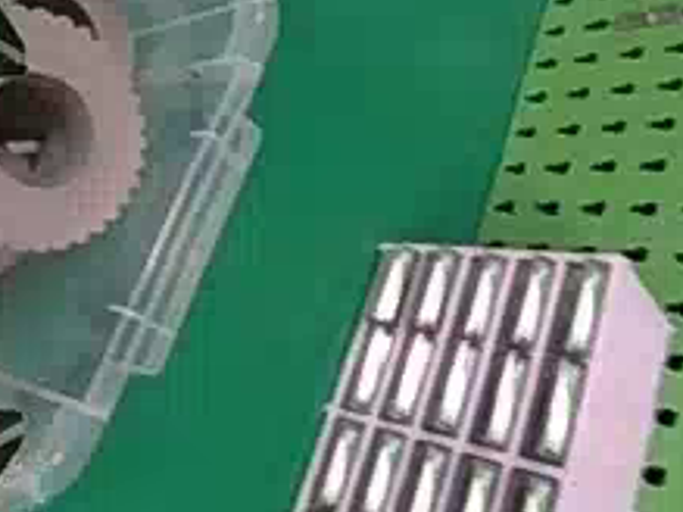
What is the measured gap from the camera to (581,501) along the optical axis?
1.543 ft

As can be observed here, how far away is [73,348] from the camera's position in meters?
0.302

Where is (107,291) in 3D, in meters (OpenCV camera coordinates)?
(-0.107, 0.016, 0.305)

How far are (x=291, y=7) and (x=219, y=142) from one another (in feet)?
0.897

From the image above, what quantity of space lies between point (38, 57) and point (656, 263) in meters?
0.565

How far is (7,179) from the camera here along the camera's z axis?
28.6 centimetres

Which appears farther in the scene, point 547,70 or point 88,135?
point 547,70

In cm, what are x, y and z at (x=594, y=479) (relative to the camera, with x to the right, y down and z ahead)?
(17.9, 15.8, 48.5)

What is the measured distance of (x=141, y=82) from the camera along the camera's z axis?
1.245ft

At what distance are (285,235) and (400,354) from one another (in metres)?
0.140

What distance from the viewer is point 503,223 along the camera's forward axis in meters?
0.763

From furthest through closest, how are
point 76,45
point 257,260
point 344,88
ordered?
point 344,88 > point 257,260 > point 76,45

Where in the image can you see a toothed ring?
[98,157]

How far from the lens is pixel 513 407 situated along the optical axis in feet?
1.634

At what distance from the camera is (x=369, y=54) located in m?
0.624

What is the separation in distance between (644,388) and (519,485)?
0.156 m

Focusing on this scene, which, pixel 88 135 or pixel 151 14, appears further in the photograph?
pixel 151 14

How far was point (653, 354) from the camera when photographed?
57.1 centimetres
